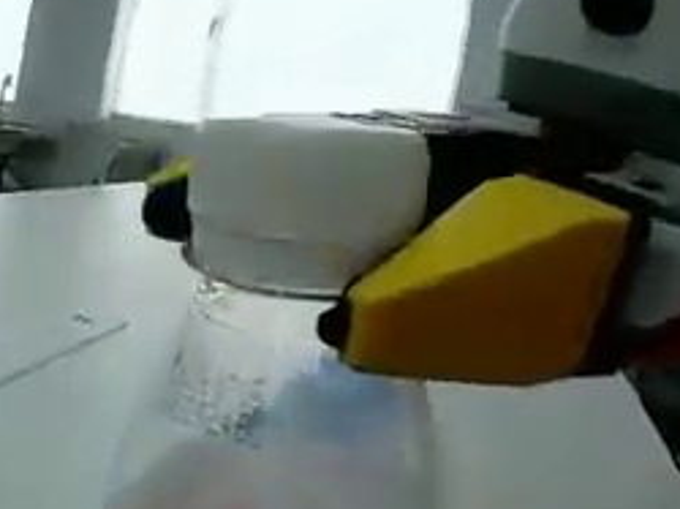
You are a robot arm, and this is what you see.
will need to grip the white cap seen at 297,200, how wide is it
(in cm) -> 2.9cm
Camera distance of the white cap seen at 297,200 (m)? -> 0.064m
